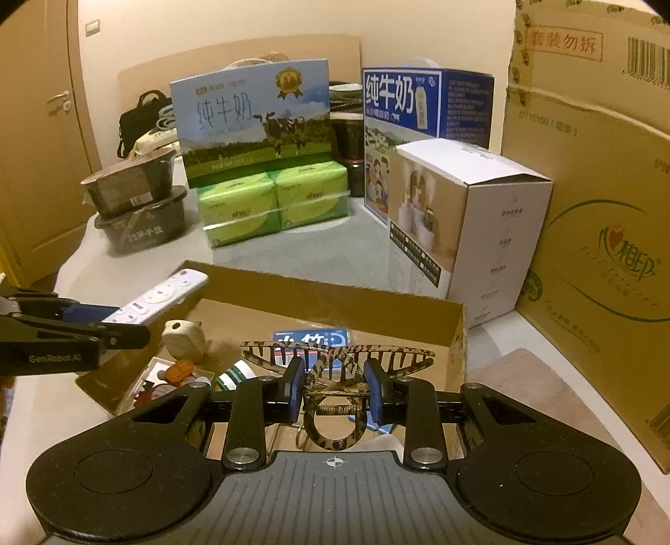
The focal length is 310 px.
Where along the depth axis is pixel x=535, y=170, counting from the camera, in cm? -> approximately 26.9cm
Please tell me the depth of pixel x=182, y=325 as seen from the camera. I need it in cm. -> approximately 29.0cm
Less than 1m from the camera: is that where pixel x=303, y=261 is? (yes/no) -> yes
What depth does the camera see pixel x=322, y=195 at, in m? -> approximately 0.520m
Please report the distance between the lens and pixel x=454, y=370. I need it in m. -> approximately 0.256m
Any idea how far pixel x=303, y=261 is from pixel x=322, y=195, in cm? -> approximately 13.7cm
